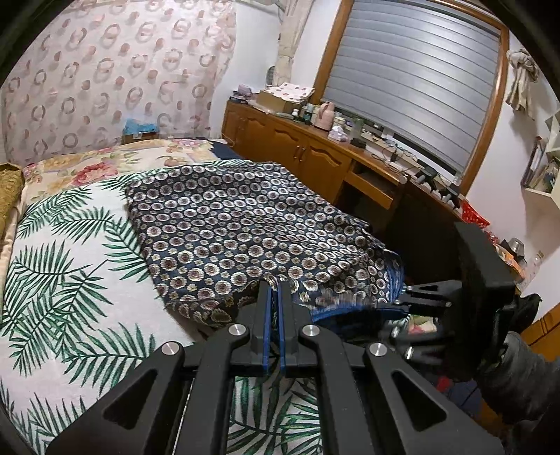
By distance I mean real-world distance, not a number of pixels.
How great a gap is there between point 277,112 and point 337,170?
744 mm

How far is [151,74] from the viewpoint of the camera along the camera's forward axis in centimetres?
121.7

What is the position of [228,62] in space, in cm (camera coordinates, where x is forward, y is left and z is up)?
(156.0, 43.5, 167.0)

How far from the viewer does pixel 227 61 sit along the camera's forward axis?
1.54 metres

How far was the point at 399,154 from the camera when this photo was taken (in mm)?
1260

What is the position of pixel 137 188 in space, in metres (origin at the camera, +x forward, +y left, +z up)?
(0.251, 0.187, 0.064)

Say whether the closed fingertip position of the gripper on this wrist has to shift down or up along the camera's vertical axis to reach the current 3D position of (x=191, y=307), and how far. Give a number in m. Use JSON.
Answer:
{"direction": "down", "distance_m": 0.025}

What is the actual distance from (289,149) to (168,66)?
4.363 ft

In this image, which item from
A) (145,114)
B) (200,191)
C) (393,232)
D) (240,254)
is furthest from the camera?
(145,114)

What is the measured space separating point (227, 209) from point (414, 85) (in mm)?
1671

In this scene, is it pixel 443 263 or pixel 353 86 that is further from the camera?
pixel 353 86

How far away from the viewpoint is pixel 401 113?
3.956ft

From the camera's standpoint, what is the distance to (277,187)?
350mm

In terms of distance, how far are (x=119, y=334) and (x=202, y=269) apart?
0.11 m

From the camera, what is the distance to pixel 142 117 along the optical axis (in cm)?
142.3

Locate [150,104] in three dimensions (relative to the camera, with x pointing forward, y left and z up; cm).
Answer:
(140.0, 106.7, 113.6)

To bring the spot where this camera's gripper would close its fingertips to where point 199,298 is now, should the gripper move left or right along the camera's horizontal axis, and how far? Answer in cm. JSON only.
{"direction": "left", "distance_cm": 6.4}

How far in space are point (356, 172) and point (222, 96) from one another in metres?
1.54

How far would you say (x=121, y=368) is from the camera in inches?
4.67

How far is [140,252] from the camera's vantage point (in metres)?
0.21

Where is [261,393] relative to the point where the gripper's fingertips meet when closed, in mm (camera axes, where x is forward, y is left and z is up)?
(17, 10, -98)

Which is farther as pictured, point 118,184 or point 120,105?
point 120,105

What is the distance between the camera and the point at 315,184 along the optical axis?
1428 millimetres

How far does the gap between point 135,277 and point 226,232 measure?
4.68 inches

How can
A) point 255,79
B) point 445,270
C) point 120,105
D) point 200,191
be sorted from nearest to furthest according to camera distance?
point 200,191
point 445,270
point 120,105
point 255,79

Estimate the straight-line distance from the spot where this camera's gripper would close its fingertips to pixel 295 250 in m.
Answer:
0.13
